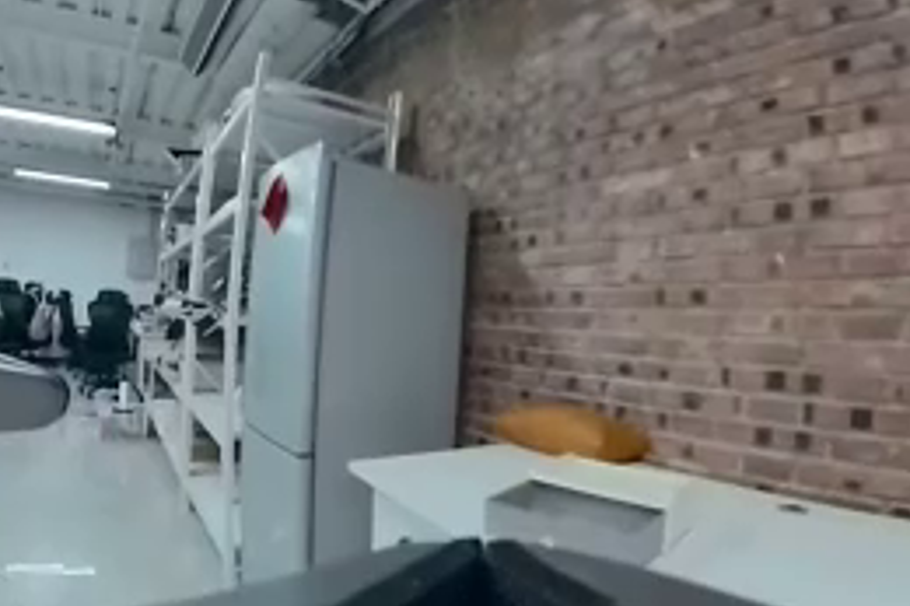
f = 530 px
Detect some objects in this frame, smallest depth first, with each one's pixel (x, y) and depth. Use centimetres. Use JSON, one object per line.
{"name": "orange cushion", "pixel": [551, 429], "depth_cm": 124.1}
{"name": "white refrigerator", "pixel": [351, 338], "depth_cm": 143.8}
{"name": "white metal shelf", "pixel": [204, 236], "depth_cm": 232.4}
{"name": "black office chair", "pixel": [106, 348], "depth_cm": 509.7}

